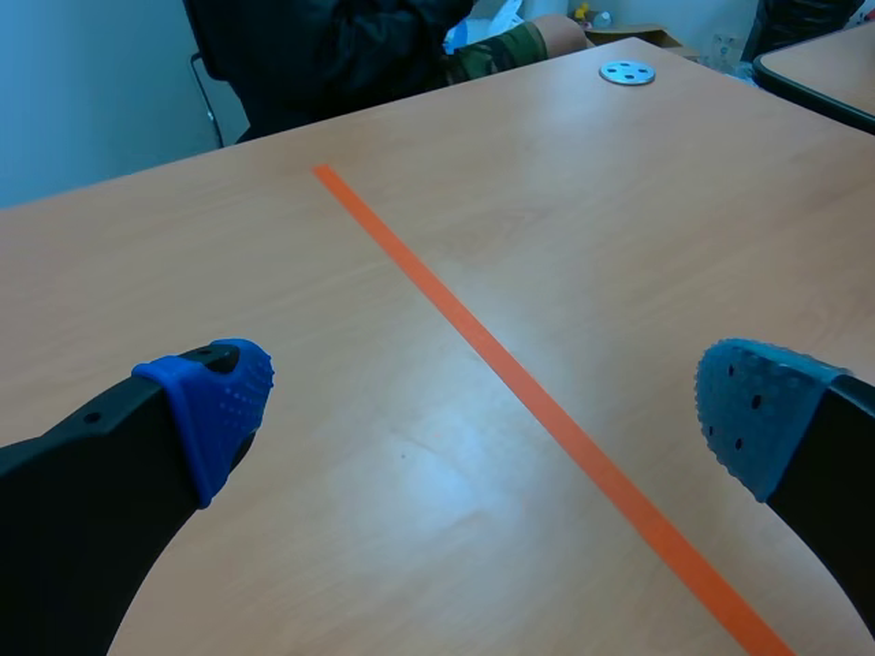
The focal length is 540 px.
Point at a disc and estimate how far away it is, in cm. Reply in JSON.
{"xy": [626, 73], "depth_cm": 69.4}
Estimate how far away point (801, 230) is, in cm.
48.2
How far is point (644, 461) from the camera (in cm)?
33.7
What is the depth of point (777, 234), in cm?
47.9
